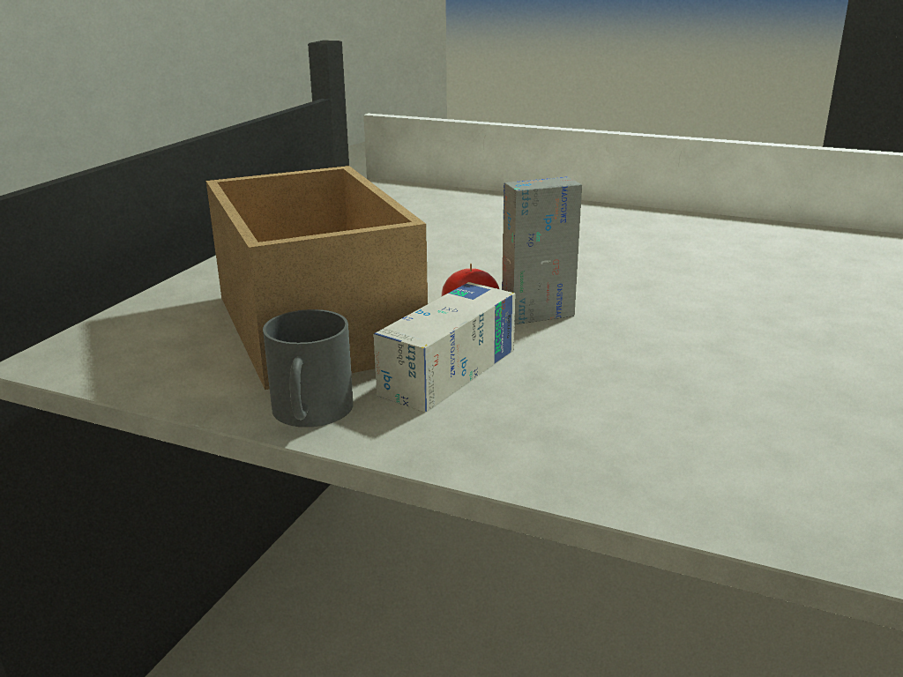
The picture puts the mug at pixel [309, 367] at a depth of 864 mm.
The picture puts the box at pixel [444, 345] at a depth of 917 mm.
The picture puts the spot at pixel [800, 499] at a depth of 772 mm.
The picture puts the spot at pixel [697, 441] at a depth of 862 mm.
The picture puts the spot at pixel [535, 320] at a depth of 1133 mm.
